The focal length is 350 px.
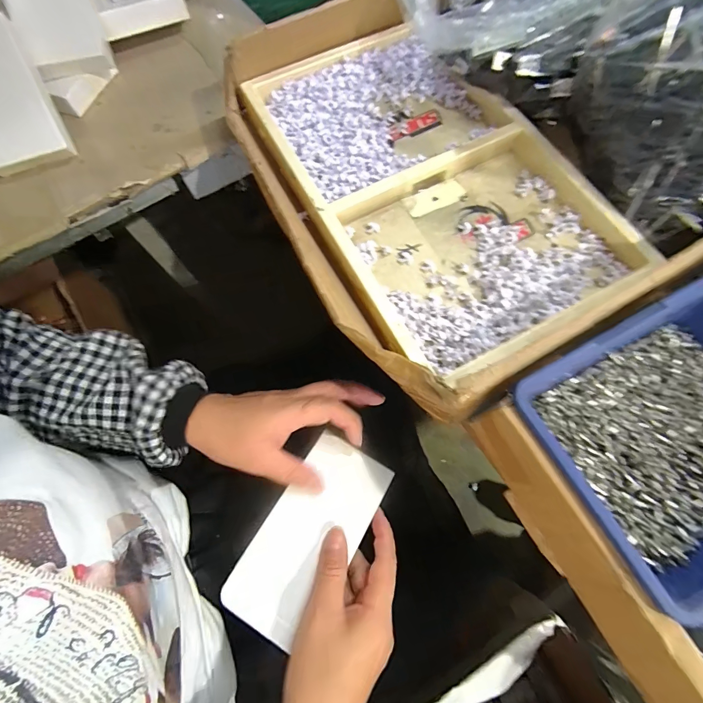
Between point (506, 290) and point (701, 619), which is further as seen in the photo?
point (506, 290)

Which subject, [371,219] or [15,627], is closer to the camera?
[15,627]

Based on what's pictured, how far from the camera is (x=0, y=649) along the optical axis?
0.490 feet

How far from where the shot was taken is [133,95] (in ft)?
1.257

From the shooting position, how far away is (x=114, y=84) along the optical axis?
382 mm

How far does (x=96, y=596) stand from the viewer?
18.1 cm

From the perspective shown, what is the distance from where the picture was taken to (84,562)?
186 millimetres

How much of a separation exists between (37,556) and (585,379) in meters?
0.304

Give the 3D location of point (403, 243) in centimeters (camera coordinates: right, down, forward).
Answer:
(4.1, -8.6, 28.1)

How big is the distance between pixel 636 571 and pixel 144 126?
50.9 cm

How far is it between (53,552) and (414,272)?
0.272 m

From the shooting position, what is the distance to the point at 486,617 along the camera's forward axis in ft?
1.935

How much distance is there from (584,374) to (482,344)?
2.40 inches

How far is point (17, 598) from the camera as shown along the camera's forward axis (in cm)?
16.1

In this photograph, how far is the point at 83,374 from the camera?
271mm

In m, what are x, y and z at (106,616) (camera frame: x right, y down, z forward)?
(-0.123, 0.133, 0.178)

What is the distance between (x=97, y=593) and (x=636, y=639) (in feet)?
0.894

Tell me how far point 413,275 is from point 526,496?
0.165 metres

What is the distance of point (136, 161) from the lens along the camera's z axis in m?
0.333

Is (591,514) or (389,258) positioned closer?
(591,514)

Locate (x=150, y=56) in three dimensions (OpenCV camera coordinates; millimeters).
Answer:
(-226, -331, 396)

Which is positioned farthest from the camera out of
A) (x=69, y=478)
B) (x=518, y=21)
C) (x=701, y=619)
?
(x=518, y=21)

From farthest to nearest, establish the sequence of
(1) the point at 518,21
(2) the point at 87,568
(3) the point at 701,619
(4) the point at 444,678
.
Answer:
(4) the point at 444,678
(1) the point at 518,21
(2) the point at 87,568
(3) the point at 701,619
